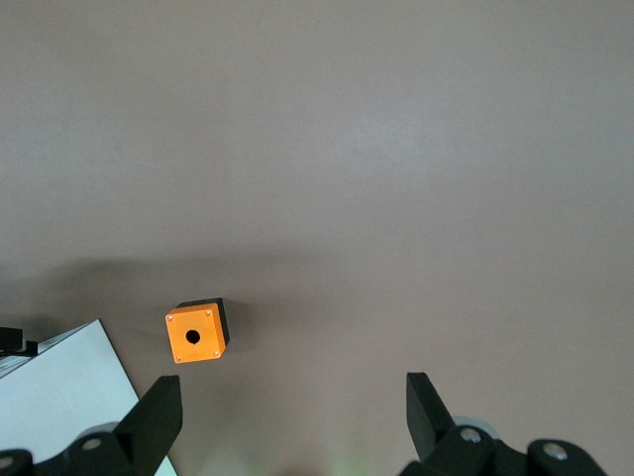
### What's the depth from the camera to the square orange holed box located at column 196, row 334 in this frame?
Approx. 58.5 cm

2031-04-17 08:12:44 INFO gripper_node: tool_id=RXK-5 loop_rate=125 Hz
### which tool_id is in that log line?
The tool_id is RXK-5.

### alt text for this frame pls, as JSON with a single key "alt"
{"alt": "Wrist camera view of a plain surface with a small boxy object, a pale panel in the lower left and black gripper fingers at the bottom edge"}

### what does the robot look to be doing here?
It may be approaching the small orange and black box, but the gripper isn't holding it and the task isn't clear from this one frame.

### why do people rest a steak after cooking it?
Resting lets the juices settle back through the meat so less runs out when you cut it.

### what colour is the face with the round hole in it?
Orange

